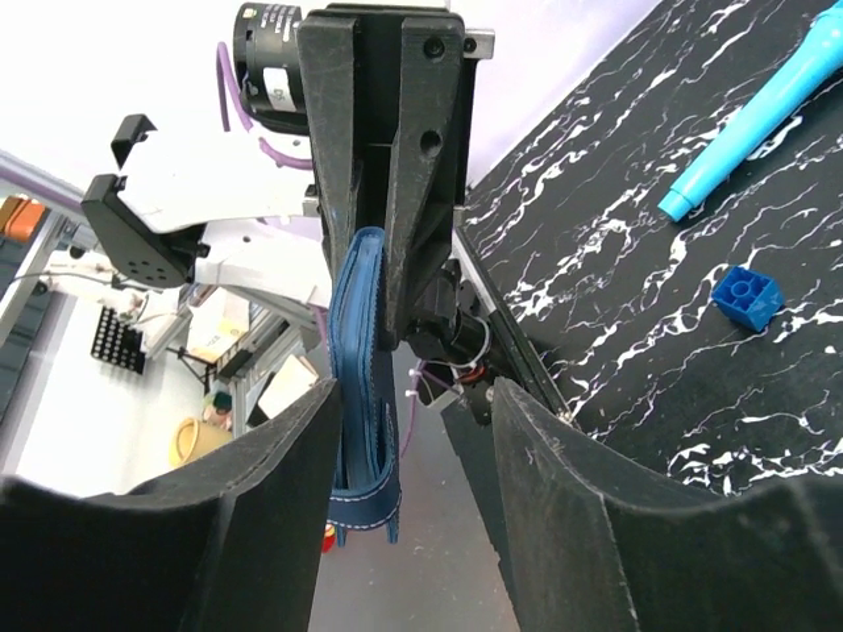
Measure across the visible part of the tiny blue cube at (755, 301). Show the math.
Physical size ≈ 4.6 cm
Edges: (724, 278), (772, 315)
Size in pixels = √((772 - 724)² + (315 - 278)²) = 61 px
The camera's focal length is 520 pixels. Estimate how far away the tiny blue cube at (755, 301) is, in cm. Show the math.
Depth = focal length × physical size / size in pixels = 520 × 4.6 / 61 = 39.2 cm
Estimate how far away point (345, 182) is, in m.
0.20
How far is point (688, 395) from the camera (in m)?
0.44
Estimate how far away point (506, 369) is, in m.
0.58
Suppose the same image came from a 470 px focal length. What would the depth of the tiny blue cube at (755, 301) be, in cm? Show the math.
Depth = focal length × physical size / size in pixels = 470 × 4.6 / 61 = 35.4 cm
